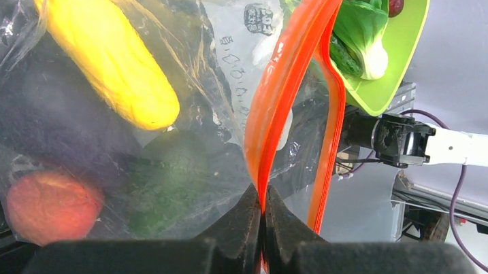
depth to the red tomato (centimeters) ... 23.0
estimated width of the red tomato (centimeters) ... 7.0
